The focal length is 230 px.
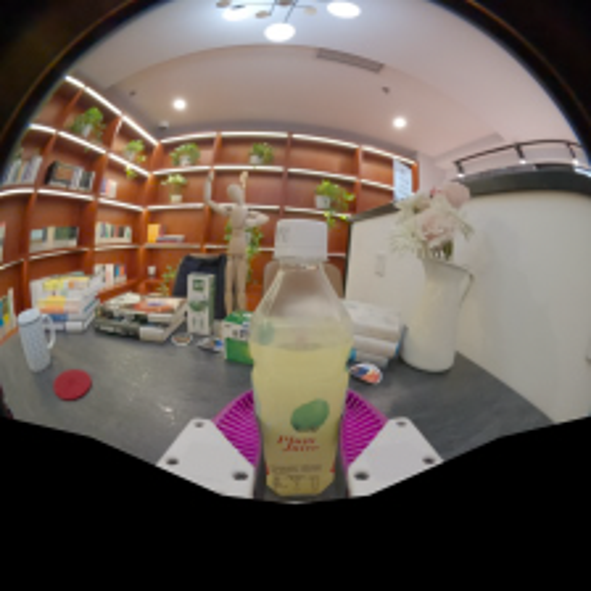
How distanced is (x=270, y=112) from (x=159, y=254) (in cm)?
205.2

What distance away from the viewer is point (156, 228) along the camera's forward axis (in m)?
2.191

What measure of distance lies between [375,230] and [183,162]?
2.234 m

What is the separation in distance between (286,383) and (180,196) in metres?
2.679

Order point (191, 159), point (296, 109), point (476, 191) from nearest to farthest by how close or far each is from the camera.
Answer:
point (476, 191) → point (296, 109) → point (191, 159)

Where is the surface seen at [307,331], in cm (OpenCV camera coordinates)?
(0.4, 1.5, 9.5)

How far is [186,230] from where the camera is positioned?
7.726ft

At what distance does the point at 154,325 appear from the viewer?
0.427 metres

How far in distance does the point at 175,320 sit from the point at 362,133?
8.694 ft

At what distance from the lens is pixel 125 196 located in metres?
1.869

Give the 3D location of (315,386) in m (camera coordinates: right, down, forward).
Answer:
(0.008, 0.041, 0.096)

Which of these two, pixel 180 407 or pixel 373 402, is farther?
pixel 373 402

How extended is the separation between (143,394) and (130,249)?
275.8 cm

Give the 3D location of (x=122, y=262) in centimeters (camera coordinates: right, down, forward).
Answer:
(-203.1, -36.9, 209.1)

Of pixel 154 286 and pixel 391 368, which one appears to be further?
pixel 154 286

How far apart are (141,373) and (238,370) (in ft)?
0.559

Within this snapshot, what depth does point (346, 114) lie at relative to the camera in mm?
1742

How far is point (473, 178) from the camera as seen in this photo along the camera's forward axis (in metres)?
1.712

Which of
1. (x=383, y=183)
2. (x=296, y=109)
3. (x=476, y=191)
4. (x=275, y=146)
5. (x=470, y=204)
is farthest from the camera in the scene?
(x=383, y=183)

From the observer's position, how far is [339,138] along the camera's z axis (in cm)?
210.0

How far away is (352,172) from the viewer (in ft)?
7.762

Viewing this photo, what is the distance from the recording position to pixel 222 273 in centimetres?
102.0

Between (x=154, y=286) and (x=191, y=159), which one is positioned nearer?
(x=191, y=159)
